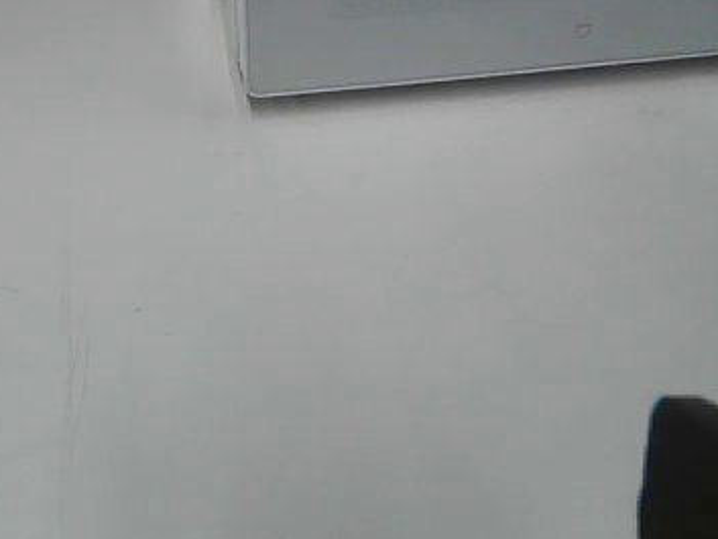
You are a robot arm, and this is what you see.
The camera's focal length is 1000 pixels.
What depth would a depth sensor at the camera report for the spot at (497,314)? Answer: around 45.2 centimetres
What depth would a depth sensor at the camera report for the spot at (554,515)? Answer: around 39.4 centimetres
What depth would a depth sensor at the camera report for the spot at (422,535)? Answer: around 38.5 centimetres
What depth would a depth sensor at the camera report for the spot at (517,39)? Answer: around 51.8 centimetres
